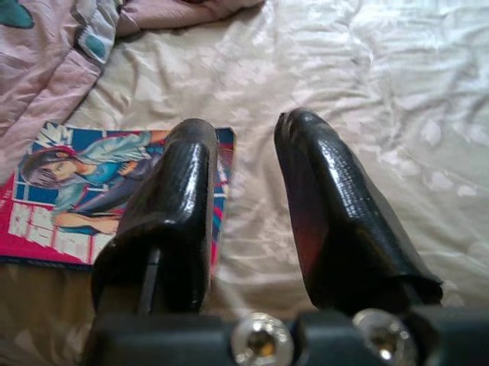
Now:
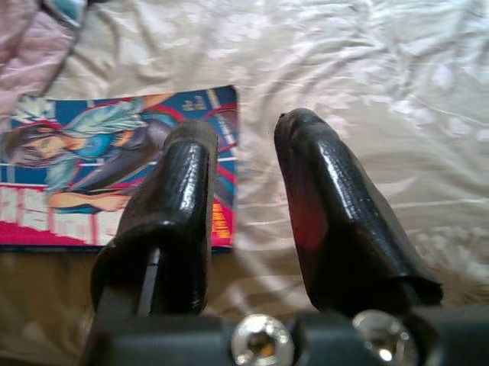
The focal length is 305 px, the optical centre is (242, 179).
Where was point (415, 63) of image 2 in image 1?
[406, 117]
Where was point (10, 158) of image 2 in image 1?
[27, 178]
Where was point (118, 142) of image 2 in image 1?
[124, 171]
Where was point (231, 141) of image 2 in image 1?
[224, 179]
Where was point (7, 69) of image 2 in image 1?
[36, 98]
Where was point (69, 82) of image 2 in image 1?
[89, 113]
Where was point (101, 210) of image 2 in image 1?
[99, 232]
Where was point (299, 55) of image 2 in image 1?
[298, 101]
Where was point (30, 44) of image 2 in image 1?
[60, 77]
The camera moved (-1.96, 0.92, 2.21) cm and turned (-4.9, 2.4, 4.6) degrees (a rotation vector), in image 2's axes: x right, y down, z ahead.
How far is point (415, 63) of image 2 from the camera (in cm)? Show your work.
Match in image 1: (406, 117)
Lens distortion: small
Corrected for the turn = (406, 117) rotated by (4.9, -2.4, -4.6) degrees = (387, 78)
Disparity in x = 387 - 415 = -28 px
Pixels from centre = 387 - 242 = 145 px
Depth = (focal length * move right - pixels from centre * move ahead) / disparity = (305 * (-1.96) - 145 * 2.21) / (-28) = (-597.8 - 320.45) / (-28) = -918.25 / (-28) = 32.8 cm
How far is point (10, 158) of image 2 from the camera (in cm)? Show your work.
Match in image 1: (27, 178)
Lens distortion: small
Corrected for the turn = (27, 178) rotated by (4.9, -2.4, -4.6) degrees = (7, 170)
Disparity in y = 170 - 158 = 12 px
Pixels from centre = 170 - 179 = -9 px
Depth = (focal length * move down - pixels from centre * move ahead) / disparity = (305 * 0.92 - (-9) * 2.21) / 12 = (280.6 - (-19.89)) / 12 = 300.49 / 12 = 25.0 cm
